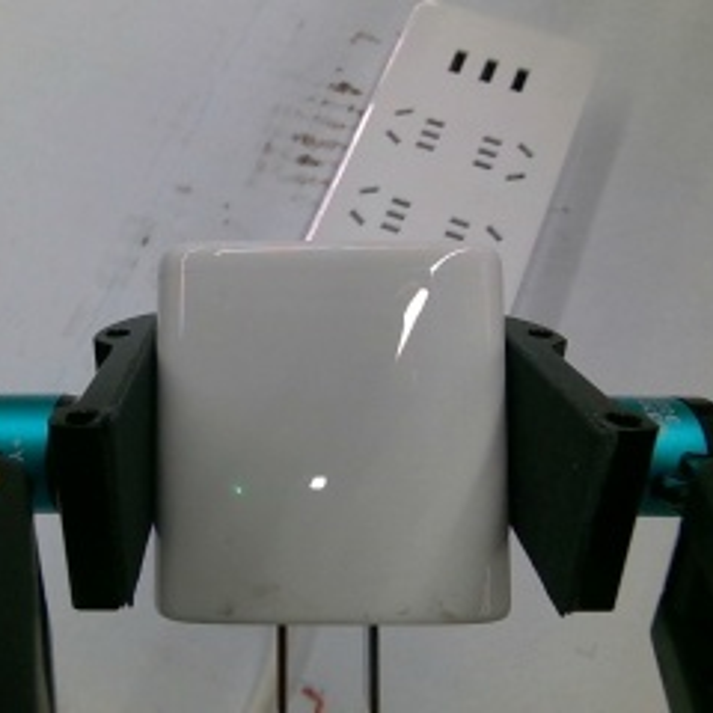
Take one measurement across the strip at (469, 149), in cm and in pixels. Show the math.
Physical size: about 8.6 cm
Endpoints: (365, 113), (558, 181)
Size in pixels = sqrt((558 - 365)^2 + (181 - 113)^2) = 205 px
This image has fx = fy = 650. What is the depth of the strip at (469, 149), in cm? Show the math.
Depth = focal length * physical size / size in pixels = 650 * 8.6 / 205 = 27.3 cm
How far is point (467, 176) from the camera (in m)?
0.268
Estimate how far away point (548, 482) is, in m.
0.081
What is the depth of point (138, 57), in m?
0.337
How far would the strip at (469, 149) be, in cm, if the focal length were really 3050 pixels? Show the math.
Depth = focal length * physical size / size in pixels = 3050 * 8.6 / 205 = 128.0 cm
